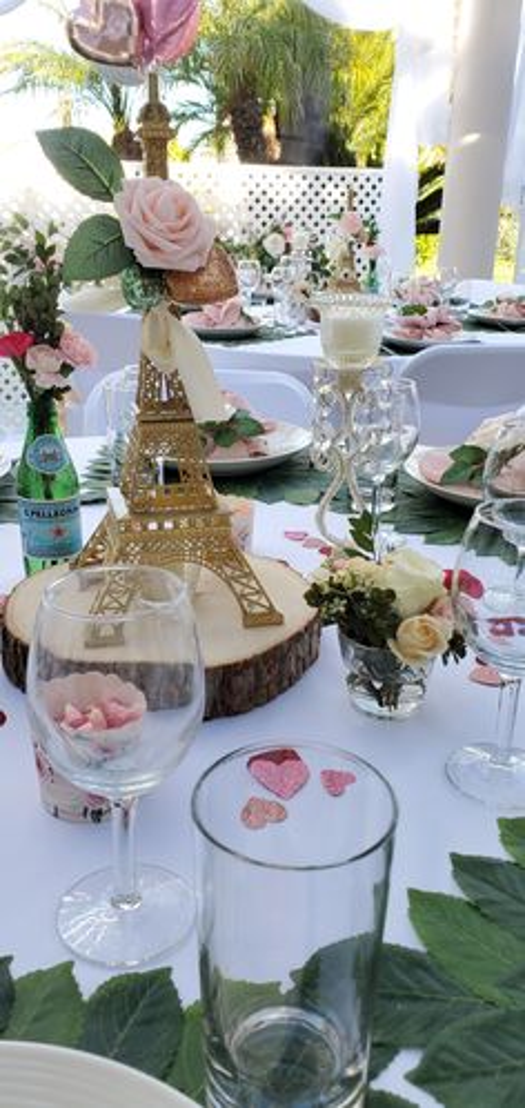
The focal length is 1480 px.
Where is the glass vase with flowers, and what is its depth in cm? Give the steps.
Pixel: (385, 626)
Opposite edges: (361, 521), (410, 715)
Span in pixels = sqrt((410 - 361)^2 + (715 - 521)^2) = 200 px
Real span ≈ 13.4 cm
Depth = focal length * real span / span in pixels = 1480 * 13.4 / 200 = 99.2 cm
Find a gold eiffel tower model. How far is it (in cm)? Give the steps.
Pixel: (174, 501)
Opposite edges: (152, 83), (245, 626)
Span in pixels = sqrt((245 - 152)^2 + (626 - 83)^2) = 551 px
Real span ≈ 40.6 cm
Depth = focal length * real span / span in pixels = 1480 * 40.6 / 551 = 109.1 cm
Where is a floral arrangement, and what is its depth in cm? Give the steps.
Pixel: (134, 225)
Opposite edges: (47, 132), (185, 272)
Span in pixels = sqrt((185 - 47)^2 + (272 - 132)^2) = 197 px
Real span ≈ 13.1 cm
Depth = focal length * real span / span in pixels = 1480 * 13.1 / 197 = 98.4 cm
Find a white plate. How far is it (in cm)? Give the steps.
Pixel: (272, 457)
Opposite edges: (212, 472), (310, 432)
Span in pixels = sqrt((310 - 212)^2 + (472 - 432)^2) = 106 px
Real span ≈ 11.2 cm
Depth = focal length * real span / span in pixels = 1480 * 11.2 / 106 = 156.4 cm
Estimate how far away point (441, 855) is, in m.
0.894
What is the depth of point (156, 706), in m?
0.815
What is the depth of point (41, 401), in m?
1.191
